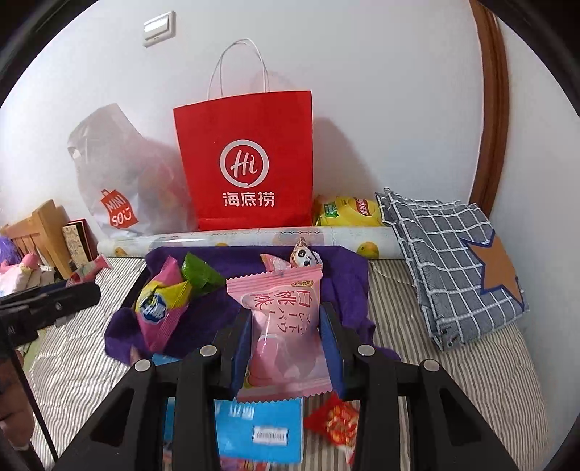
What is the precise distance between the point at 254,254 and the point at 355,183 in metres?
0.29

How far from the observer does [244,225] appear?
411 mm

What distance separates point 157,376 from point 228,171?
0.34m

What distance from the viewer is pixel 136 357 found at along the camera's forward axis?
186mm

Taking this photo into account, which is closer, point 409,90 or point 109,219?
point 409,90

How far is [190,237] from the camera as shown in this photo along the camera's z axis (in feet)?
1.21

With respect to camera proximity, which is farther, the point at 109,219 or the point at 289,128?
the point at 109,219

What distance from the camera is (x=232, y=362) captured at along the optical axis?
0.07 metres

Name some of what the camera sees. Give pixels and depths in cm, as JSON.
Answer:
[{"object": "pink peach packet", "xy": [281, 326], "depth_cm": 10.0}]

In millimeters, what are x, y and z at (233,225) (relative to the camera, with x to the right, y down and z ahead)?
(-100, -50, 414)

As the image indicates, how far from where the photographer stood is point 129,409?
0.146ft

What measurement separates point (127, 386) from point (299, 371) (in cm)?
7.6

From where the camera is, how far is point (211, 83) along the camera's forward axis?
34.8 cm

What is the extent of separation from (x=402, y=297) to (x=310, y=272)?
0.831 feet

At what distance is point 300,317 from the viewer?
10.3cm

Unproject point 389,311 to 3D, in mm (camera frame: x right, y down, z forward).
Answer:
(147, 85, 289)

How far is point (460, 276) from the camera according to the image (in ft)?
0.92

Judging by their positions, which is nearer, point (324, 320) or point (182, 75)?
point (324, 320)
